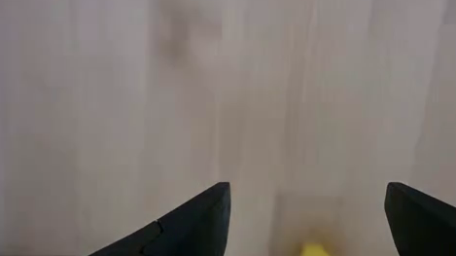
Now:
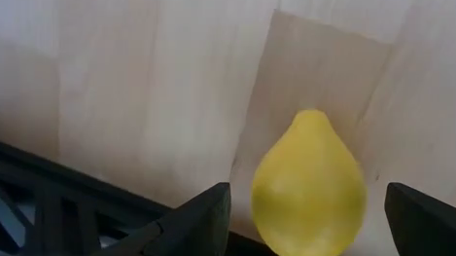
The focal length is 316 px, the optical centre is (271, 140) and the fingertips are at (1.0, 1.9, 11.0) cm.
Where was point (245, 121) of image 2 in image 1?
[269, 251]
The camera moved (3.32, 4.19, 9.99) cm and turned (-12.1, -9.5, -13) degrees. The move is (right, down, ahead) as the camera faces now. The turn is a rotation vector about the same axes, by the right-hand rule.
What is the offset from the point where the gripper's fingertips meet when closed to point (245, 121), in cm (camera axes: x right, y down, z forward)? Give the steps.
Match in image 1: (269, 251)
Lens distortion: small
Without the rotation = (269, 251) rotated by (12.1, 9.5, 13) degrees = (304, 184)
Shift in y = 184 - 121 = 63 px
Pixels from centre = 184 - 140 = 44 px
Depth = (focal length · move down - pixels from centre · move ahead) / shift = (316 · 4.19 - 44 · 9.99) / 63 = (1324.04 - 439.56) / 63 = 884.48 / 63 = 14.0 cm
Right of the camera = (x - centre x) · depth / focal length = (245 - 271) · 14.0 / 316 = -1.2 cm
Down from the camera = (y - centre y) · depth / focal length = (121 - 140) · 14.0 / 316 = -0.8 cm
Offset = (right, down, depth) - fingertips = (-1.2, -0.8, 14.0) - (1.0, 1.9, 11.0) = (-2.2, -2.7, 3.0) cm
Between the fingers? no
